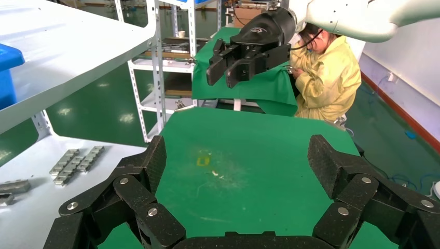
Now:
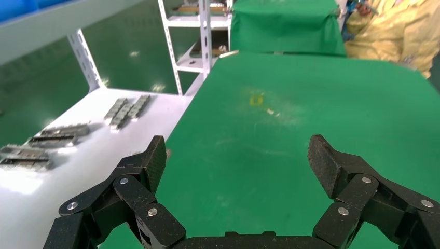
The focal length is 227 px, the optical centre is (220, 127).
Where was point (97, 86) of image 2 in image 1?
[48, 134]
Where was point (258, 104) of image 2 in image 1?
[204, 165]
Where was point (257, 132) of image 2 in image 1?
[200, 196]
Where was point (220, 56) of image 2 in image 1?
[176, 110]
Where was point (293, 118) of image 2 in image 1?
[236, 180]
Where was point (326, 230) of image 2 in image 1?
on the gripper
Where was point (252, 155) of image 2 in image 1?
[192, 222]
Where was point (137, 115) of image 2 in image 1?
[87, 169]
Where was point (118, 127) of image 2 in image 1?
[64, 182]
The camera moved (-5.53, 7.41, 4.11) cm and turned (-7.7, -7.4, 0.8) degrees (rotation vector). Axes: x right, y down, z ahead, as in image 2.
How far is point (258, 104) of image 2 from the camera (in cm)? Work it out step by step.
In image 1: (204, 165)
Lens distortion: small
Without the rotation = (204, 165) rotated by (7.7, 7.4, -0.8) degrees = (234, 134)
Shift in y = 134 - 104 = 30 px
Pixels from centre = 134 - 127 = 7 px
Depth = (focal length × move down - pixels from centre × move ahead) / shift = (227 × 7.41 - 7 × 4.11) / 30 = (1682.07 - 28.77) / 30 = 1653.3 / 30 = 55.1 cm
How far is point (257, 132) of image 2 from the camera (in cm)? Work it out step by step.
In image 1: (200, 196)
Lens distortion: small
Without the rotation = (200, 196) rotated by (7.7, 7.4, -0.8) degrees = (230, 164)
Shift in y = 164 - 132 = 32 px
Pixels from centre = 164 - 127 = 37 px
Depth = (focal length × move down - pixels from centre × move ahead) / shift = (227 × 7.41 - 37 × 4.11) / 32 = (1682.07 - 152.07) / 32 = 1530 / 32 = 47.8 cm
